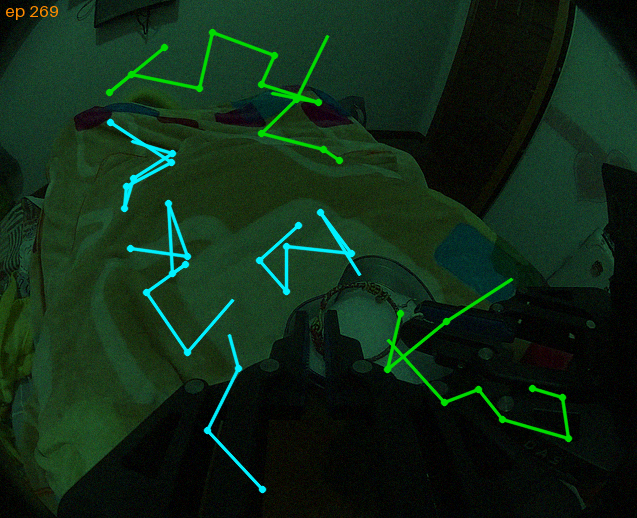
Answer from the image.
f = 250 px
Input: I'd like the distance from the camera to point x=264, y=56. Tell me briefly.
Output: That's 0.916 m.
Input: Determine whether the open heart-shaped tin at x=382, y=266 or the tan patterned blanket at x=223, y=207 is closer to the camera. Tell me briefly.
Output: Pretty sure it's the open heart-shaped tin.
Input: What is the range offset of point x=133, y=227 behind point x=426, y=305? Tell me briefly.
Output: Depth difference is 0.057 m.
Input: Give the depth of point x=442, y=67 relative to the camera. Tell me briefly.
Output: It's roughly 1.343 m from the lens.
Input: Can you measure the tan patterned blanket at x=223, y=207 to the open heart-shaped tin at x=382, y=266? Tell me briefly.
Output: approx 0.143 m
